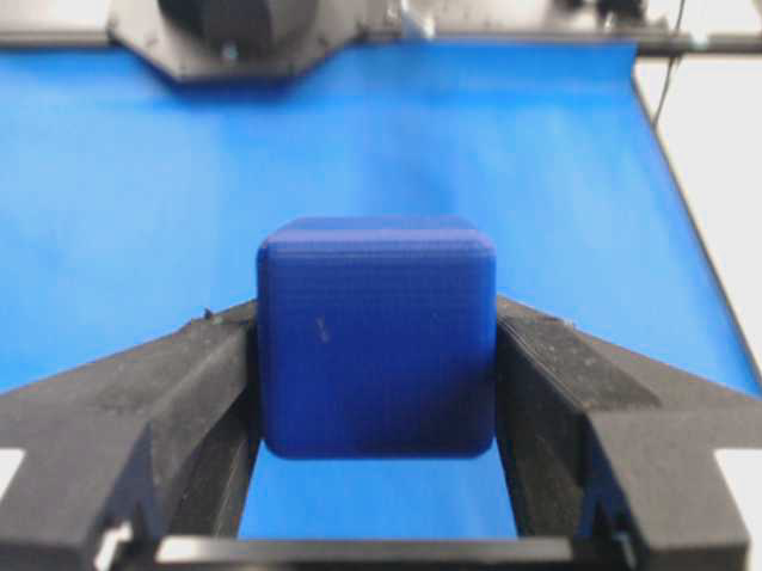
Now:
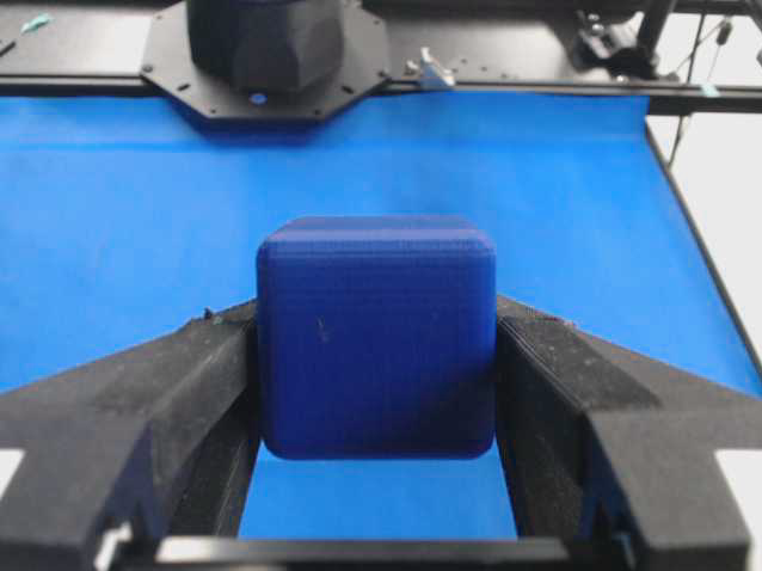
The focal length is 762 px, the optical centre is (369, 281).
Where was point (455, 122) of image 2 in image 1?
[436, 75]
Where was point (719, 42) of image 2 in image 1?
out of view
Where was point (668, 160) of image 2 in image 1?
[655, 114]
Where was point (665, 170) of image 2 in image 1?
[652, 126]
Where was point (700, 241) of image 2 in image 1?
[686, 200]
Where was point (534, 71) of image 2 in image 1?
[518, 15]
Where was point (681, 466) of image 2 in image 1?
on the gripper
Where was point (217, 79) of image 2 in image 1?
[188, 32]
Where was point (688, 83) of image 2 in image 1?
[678, 29]
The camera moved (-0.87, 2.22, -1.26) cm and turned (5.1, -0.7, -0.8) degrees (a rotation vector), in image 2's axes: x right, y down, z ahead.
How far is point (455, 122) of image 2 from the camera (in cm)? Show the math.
Same point in image 1: (436, 75)
Lens distortion: small
Without the rotation = (436, 75) rotated by (-5.1, 0.7, 0.8) degrees = (446, 147)
Parallax in y = 147 - 122 = 25 px
Pixels from centre = 147 - 281 = -134 px
Depth = (focal length * move down - pixels from centre * move ahead) / parallax = (762 * 2.22 - (-134) * (-1.26)) / 25 = (1691.64 - 168.84) / 25 = 1522.8 / 25 = 60.9 cm
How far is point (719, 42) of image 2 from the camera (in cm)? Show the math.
Same point in image 1: out of view, so can't triangulate
Depth by eye ~ 71.1 cm
